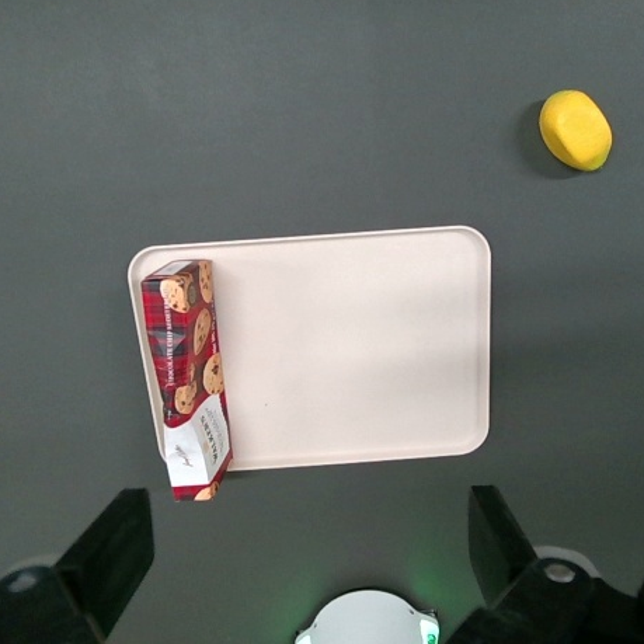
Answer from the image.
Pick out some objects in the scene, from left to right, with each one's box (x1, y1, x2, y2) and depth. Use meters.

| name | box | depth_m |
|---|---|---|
| white tray | [128, 226, 491, 470] | 0.595 |
| red cookie box | [142, 260, 232, 501] | 0.488 |
| yellow lemon | [539, 90, 612, 171] | 0.503 |

